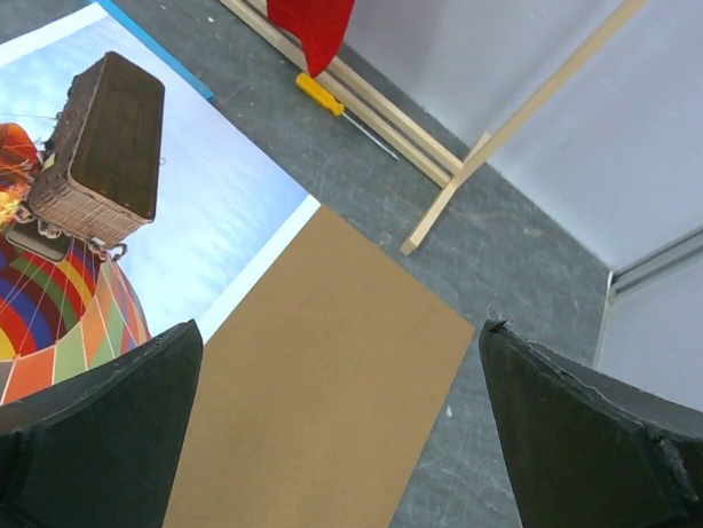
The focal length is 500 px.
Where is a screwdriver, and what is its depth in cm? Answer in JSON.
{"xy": [318, 94], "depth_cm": 61.3}
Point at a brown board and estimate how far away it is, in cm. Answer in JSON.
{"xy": [332, 355], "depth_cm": 46.0}
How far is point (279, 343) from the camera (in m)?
0.442
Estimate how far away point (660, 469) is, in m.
0.065
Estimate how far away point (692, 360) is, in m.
0.534
